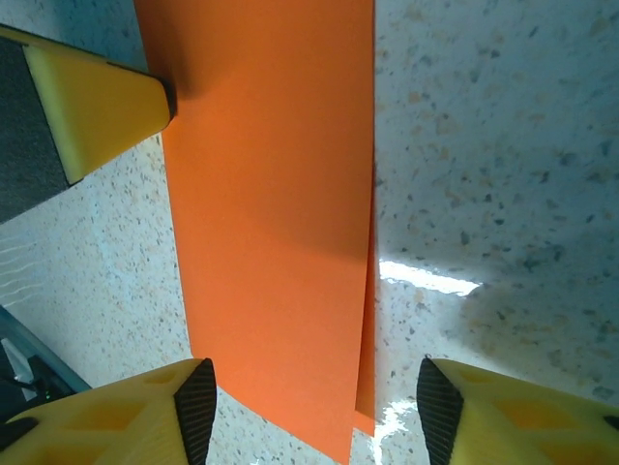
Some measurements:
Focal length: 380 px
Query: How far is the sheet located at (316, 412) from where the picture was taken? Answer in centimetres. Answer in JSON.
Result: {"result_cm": 15}
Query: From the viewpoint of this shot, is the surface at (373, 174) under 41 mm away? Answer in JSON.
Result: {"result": false}
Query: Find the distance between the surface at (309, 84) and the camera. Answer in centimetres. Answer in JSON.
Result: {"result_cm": 10}
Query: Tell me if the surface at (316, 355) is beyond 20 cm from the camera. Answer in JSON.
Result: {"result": false}
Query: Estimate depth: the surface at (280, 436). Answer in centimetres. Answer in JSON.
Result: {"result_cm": 17}
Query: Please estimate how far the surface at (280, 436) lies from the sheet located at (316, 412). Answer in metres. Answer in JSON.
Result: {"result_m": 0.04}
